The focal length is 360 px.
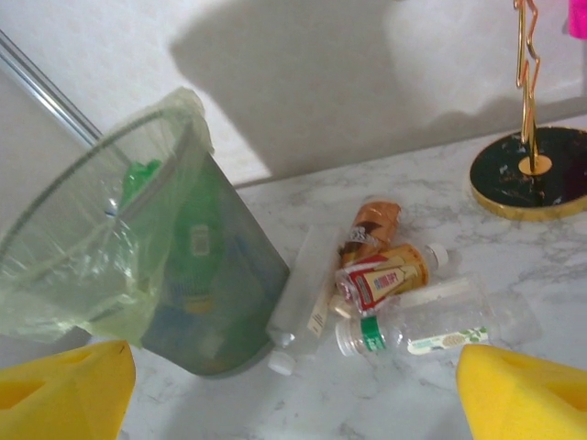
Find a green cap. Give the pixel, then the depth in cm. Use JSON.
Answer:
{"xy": [371, 334], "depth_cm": 38.3}

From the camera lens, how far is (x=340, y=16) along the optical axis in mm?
504

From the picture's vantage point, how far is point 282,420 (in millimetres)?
414

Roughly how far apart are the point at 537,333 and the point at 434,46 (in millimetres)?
391

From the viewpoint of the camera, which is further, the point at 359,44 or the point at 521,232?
the point at 359,44

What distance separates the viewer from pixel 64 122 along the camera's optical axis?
0.779 m

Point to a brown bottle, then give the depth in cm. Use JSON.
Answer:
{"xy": [371, 230], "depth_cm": 46.7}

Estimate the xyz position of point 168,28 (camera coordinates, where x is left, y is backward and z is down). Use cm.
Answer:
(20.3, -58.1, -31.5)

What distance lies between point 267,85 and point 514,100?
38.7 cm

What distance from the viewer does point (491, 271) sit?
0.414 m

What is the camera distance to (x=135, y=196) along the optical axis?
0.995 feet

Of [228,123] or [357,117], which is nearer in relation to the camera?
[357,117]

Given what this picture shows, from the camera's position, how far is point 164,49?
0.612m

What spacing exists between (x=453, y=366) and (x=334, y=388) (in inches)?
5.20

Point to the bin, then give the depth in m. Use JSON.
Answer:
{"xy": [234, 276], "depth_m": 0.416}

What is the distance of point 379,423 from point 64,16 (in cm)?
77.6

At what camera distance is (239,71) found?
0.608 metres

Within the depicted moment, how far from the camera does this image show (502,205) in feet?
1.454

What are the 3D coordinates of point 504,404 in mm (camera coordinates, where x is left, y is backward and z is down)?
(-44, -74, 38)

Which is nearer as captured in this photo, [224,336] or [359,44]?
[224,336]
